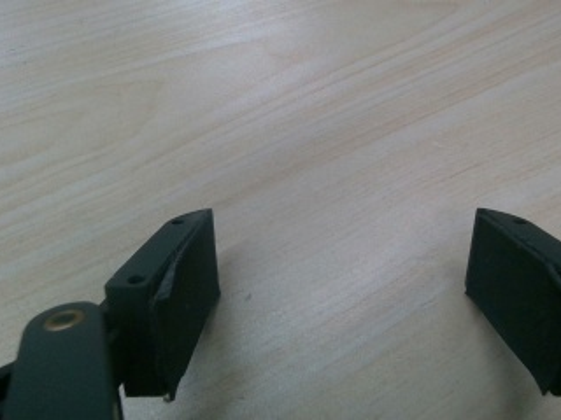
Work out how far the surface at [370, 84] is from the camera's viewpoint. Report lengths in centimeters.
14.6cm

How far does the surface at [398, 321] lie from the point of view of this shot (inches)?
4.0in

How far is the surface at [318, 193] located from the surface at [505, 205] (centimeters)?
6.0cm

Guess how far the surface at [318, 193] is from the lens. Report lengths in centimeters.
12.3cm

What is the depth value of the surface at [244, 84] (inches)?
5.9in

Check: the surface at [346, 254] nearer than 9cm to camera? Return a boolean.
false

